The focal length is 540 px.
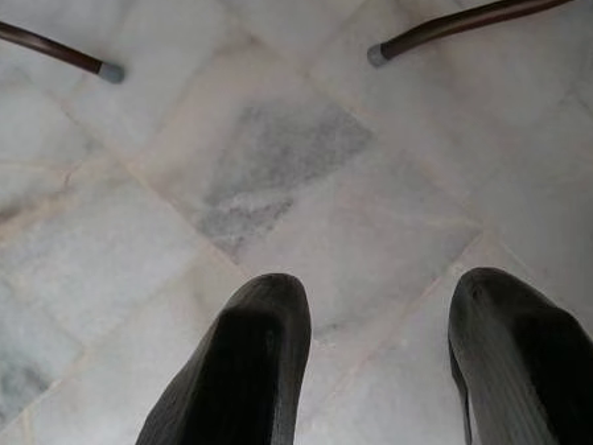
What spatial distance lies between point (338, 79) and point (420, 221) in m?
0.228

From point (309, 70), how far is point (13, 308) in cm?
55.8

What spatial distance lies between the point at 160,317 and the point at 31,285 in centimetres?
21.6

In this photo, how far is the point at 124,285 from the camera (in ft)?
2.579

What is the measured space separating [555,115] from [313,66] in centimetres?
33.0

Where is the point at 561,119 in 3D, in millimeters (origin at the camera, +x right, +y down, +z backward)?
(340, -132, -672)

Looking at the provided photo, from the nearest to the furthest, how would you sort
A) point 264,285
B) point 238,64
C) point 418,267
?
point 264,285, point 418,267, point 238,64

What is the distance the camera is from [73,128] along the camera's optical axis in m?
0.856

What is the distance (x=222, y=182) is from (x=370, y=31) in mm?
294

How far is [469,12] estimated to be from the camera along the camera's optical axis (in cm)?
61.2

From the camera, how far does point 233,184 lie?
766 mm

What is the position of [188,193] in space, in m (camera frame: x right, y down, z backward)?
(-0.152, -0.040, -0.782)

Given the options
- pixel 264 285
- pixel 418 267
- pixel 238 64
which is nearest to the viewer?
pixel 264 285

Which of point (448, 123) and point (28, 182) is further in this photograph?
point (28, 182)

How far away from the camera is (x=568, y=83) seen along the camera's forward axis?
2.226 ft

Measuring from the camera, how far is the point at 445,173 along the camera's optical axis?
0.693m

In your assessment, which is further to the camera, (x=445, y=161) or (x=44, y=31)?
(x=44, y=31)

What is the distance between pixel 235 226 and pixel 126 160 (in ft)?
0.663

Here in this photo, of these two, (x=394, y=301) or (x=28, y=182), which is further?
(x=28, y=182)

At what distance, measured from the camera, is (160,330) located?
2.499ft

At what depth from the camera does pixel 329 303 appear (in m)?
0.703

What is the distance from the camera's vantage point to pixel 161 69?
2.737ft

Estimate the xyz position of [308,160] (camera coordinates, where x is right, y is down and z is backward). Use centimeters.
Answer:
(1.7, -8.4, -74.2)
